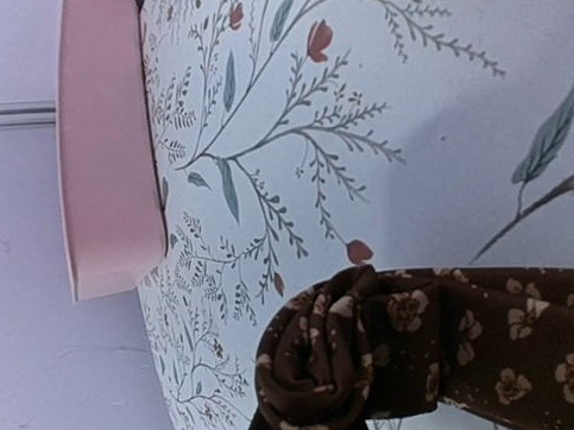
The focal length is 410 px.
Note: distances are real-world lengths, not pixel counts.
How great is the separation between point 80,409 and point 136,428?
3.22 inches

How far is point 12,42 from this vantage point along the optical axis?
385 mm

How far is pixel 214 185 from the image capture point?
0.23 meters

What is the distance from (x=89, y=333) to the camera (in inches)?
19.85

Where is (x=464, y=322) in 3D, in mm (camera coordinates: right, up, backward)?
(41, -26, -87)

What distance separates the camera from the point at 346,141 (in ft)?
0.42

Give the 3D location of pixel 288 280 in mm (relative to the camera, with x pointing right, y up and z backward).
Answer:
(0, -28, -170)

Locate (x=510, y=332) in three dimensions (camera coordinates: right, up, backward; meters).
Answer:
(0.048, -0.026, -0.076)

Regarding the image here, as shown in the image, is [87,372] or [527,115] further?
[87,372]

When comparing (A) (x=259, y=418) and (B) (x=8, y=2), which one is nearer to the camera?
(A) (x=259, y=418)

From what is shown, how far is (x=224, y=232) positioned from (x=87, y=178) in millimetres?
148

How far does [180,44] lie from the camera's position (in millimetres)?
262

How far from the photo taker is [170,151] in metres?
0.30

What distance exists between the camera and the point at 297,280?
164mm

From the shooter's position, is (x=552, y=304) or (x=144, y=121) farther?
(x=144, y=121)

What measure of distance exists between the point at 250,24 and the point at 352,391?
163 millimetres

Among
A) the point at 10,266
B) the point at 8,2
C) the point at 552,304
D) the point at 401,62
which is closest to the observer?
the point at 552,304

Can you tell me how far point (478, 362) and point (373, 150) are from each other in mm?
67

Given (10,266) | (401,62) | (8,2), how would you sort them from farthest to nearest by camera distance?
1. (10,266)
2. (8,2)
3. (401,62)

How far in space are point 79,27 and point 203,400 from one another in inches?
14.02

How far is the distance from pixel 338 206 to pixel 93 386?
508 millimetres

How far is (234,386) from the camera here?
243 millimetres

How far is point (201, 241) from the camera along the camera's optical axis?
25.7cm
